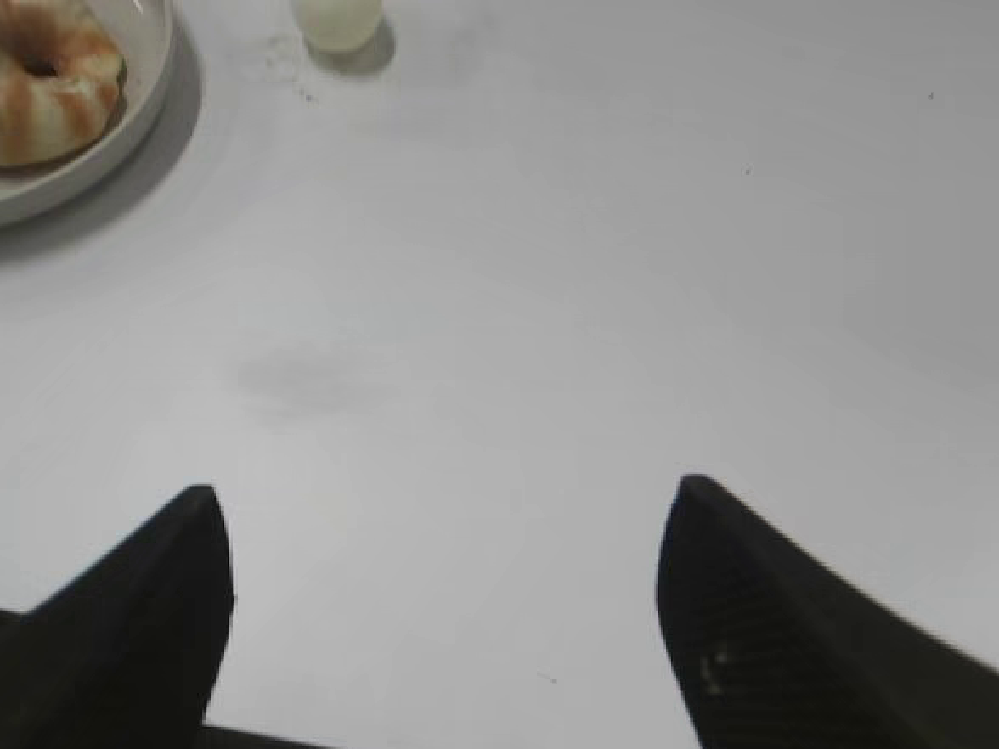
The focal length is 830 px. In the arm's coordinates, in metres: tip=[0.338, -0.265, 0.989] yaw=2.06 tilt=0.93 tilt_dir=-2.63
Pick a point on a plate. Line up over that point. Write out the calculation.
Plate: at (150, 95)
Where the gripper would land: (467, 721)
Gap right in the picture ≈ -0.140 m
Gap up in the picture ≈ 0.271 m
Picture right, in the arm's axes = (cos(yaw), sin(yaw)) = (cos(2.06), sin(2.06)) = (-0.470, 0.883)
Picture up, in the arm's axes = (-sin(yaw), cos(yaw)) = (-0.883, -0.470)
Move = gap right × picture right + gap up × picture up = -0.140 × (-0.470, 0.883) + 0.271 × (-0.883, -0.470) = (-0.173, -0.251) m
Goal = tip + move = (0.338, -0.265) + (-0.173, -0.251) = (0.165, -0.516) m
Distance to move = √((-0.173)² + (-0.251)²) = 0.305 m
Lined up before moving (within 0.02 m)? 0.305 ≥ 0.02, so no
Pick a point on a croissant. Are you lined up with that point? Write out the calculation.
Croissant: at (11, 89)
Where the gripper would land: (467, 721)
Gap right in the picture ≈ -0.193 m
Gap up in the picture ≈ 0.257 m
Picture right, in the arm's axes = (cos(yaw), sin(yaw)) = (cos(2.06), sin(2.06)) = (-0.470, 0.883)
Picture up, in the arm's axes = (-sin(yaw), cos(yaw)) = (-0.883, -0.470)
Move = gap right × picture right + gap up × picture up = -0.193 × (-0.470, 0.883) + 0.257 × (-0.883, -0.470) = (-0.136, -0.291) m
Goal = tip + move = (0.338, -0.265) + (-0.136, -0.291) = (0.202, -0.556) m
Distance to move = √((-0.136)² + (-0.291)²) = 0.321 m
Lined up (within 0.02 m)? 0.321 ≥ 0.02, so no
